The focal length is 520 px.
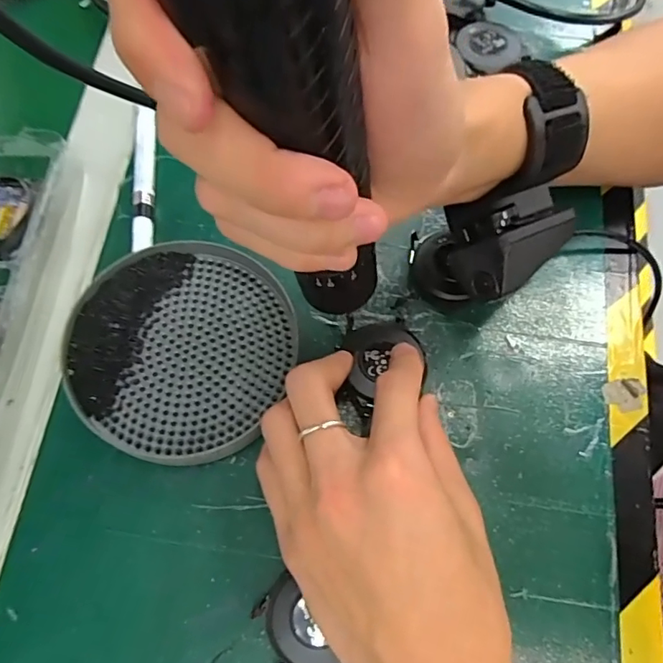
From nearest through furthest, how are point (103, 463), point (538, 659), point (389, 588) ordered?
point (389, 588), point (538, 659), point (103, 463)

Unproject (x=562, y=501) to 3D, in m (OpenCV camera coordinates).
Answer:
(0.112, 0.083, 0.244)

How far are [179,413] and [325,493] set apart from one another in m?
0.102

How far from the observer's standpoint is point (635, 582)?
8.97 inches

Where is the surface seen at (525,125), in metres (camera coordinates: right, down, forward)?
(0.077, -0.080, 0.221)

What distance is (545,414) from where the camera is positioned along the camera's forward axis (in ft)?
0.863

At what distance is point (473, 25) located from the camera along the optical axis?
0.367 meters

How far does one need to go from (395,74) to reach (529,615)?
0.219 m

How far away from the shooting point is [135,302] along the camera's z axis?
270 millimetres

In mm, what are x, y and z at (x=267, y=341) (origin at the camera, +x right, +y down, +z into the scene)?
(-33, 7, 268)

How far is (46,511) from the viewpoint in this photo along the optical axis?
0.768 ft

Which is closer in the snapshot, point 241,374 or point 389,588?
point 389,588

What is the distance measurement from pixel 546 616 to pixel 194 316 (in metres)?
0.222

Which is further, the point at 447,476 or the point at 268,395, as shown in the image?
the point at 268,395

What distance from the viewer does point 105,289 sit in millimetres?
267

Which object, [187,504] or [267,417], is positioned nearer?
[267,417]

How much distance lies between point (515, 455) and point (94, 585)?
8.21 inches

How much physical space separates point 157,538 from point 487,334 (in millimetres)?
197

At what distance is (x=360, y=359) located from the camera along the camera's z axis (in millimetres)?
261

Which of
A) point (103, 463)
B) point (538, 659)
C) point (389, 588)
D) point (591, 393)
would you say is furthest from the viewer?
point (591, 393)

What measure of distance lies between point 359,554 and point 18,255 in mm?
245

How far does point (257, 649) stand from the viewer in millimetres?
211

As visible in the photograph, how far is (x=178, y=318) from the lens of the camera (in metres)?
0.272
